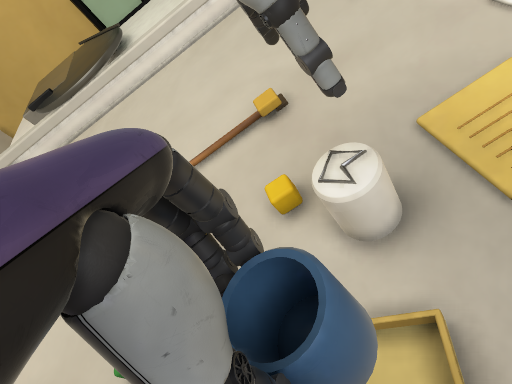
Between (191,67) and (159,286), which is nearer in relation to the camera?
(159,286)

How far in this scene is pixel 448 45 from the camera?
0.682 m

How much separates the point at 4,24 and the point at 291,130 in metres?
2.637

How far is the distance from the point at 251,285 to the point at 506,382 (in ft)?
1.040

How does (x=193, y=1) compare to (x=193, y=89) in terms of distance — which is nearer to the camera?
(x=193, y=89)

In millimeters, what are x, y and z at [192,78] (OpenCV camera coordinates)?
(-233, -417, 1256)

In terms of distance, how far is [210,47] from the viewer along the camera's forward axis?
132.9 centimetres

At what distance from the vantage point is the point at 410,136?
0.609 m

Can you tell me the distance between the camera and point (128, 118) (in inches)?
53.95

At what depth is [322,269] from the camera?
233mm

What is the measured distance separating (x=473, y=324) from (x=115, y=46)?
1661 millimetres

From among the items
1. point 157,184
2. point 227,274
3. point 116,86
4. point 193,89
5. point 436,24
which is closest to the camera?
point 157,184

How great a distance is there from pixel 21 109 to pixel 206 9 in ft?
7.129

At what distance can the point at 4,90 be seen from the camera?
2647mm

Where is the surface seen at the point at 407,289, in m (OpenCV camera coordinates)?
(0.209, 0.135, 0.472)

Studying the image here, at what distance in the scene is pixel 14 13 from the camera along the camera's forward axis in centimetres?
235.8

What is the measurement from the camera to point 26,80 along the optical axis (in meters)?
2.644

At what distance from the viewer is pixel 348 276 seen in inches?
20.74

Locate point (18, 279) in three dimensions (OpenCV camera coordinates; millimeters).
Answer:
(-61, 22, 87)

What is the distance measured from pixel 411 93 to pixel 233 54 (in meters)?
0.705

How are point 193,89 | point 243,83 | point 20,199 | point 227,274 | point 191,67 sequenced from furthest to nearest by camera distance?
point 191,67 > point 193,89 > point 243,83 > point 227,274 > point 20,199

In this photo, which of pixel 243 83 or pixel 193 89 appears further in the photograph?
pixel 193 89
